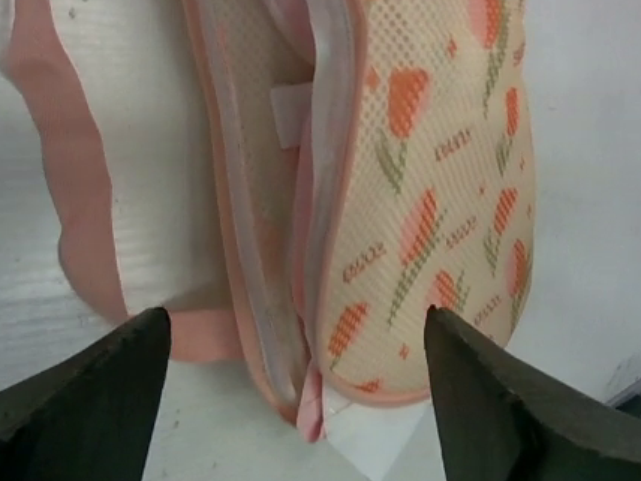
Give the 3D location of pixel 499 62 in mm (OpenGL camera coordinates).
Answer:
(68, 68, -217)

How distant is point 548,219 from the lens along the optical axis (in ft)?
1.341

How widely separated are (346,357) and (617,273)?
1.278ft

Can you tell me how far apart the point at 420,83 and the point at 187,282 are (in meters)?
0.116

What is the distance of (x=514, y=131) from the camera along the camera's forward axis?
250mm

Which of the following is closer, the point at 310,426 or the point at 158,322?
the point at 158,322

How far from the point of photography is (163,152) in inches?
8.33

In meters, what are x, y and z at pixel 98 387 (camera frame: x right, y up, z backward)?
(-0.038, -0.025, -0.101)

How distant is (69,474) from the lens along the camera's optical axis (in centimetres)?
9.0

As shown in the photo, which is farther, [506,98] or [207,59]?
[506,98]

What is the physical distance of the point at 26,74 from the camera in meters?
0.177

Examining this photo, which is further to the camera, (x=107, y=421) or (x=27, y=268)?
(x=27, y=268)

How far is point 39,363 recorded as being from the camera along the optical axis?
0.199m

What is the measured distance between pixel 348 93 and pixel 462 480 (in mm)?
111

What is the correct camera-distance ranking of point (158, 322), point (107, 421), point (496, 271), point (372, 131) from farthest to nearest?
1. point (496, 271)
2. point (372, 131)
3. point (158, 322)
4. point (107, 421)

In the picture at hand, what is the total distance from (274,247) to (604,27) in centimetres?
33.2

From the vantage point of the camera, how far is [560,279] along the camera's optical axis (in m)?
0.440

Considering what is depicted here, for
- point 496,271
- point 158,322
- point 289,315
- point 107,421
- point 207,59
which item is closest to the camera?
point 107,421

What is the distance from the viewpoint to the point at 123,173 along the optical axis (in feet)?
0.668

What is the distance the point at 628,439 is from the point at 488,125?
174 mm

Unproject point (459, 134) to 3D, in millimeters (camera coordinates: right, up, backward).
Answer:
(51, 39, -211)

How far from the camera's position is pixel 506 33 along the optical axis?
0.714ft
